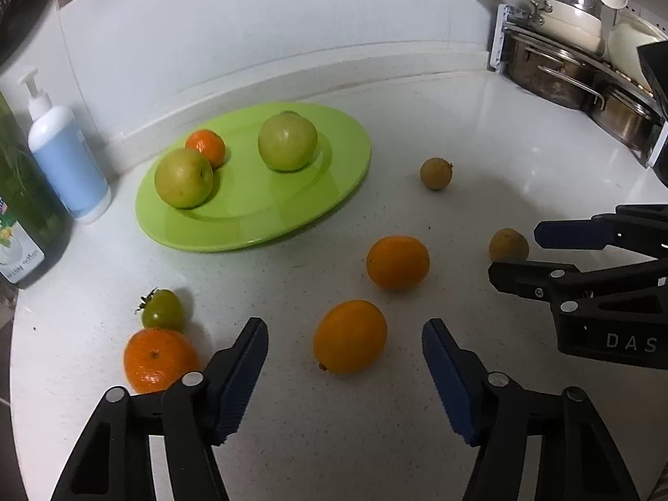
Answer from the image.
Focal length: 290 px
Question: If you spun the picture half a turn, which of the small tan fruit near (435,170) or the orange near (352,335) would sit higher in the frame? Answer in JSON.
Answer: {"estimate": "the orange"}

Question: If the arm was aimed at the small tan fruit near (435,170) but stopped at the green fruit near (286,142), on which side of its target did it miss, left or right? Answer in JSON.
Answer: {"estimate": "left"}

Question: If a sorter got both items wrong, which would it have put in the 'small' bin: the green fruit near (286,142) or the small tan fruit near (435,170)? Answer in JSON.
Answer: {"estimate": "the green fruit"}

Question: Seen from the camera, does reaching the small tan fruit near (435,170) from its right put the hand between the green fruit near (286,142) and the small tan fruit near (435,170)? Answer in JSON.
Answer: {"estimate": "no"}

Question: Someone says the small tan fruit near (435,170) is farther from the camera than the orange near (352,335). Are they right? Answer in JSON.
Answer: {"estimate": "yes"}

Question: If the green fruit near (286,142) were laid flat and centered on top of the small tan fruit near (435,170), would it overhang the edges? Answer in JSON.
Answer: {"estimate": "yes"}

